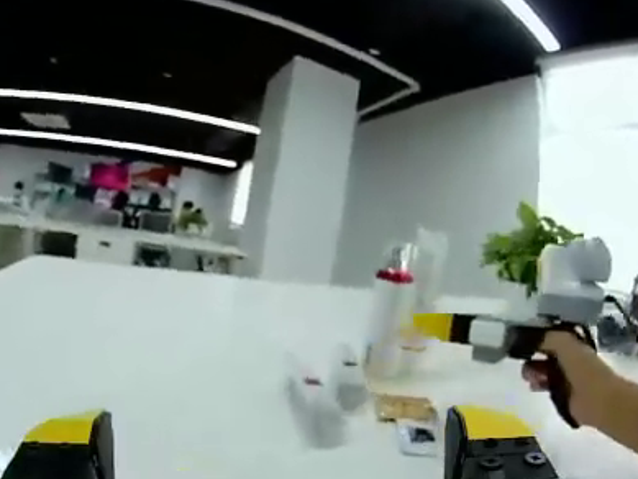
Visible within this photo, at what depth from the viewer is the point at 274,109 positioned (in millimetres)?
3212

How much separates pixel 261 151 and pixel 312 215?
0.843 meters

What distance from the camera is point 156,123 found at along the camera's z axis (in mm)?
4833

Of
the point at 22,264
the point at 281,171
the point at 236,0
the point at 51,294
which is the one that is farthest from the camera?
the point at 281,171

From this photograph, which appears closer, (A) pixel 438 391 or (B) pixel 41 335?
(B) pixel 41 335

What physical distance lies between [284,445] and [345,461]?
0.047m

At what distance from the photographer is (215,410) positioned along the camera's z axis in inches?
10.15

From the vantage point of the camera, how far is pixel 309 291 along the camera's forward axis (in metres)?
1.034

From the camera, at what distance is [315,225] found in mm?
3143

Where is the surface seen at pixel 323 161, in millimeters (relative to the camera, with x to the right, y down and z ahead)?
(54, -708, 3133)

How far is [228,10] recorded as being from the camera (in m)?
2.314

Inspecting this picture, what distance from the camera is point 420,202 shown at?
3.289 m

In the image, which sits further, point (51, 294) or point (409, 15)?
point (409, 15)

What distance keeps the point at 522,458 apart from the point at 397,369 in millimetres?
358

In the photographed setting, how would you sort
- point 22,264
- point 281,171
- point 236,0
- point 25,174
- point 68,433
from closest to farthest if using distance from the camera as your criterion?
point 68,433 < point 22,264 < point 236,0 < point 281,171 < point 25,174

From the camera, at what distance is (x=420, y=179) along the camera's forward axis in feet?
10.919

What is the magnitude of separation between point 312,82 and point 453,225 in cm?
180.8

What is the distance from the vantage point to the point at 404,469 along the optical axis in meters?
0.211

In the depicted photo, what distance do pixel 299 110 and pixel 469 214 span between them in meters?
1.737

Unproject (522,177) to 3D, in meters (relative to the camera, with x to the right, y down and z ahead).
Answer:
(1.595, -0.483, 2.353)

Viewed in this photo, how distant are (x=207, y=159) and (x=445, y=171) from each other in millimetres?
3735

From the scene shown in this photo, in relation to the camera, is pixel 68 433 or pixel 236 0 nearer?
pixel 68 433

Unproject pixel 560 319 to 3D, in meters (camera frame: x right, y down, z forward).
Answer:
(0.210, 0.064, 0.242)
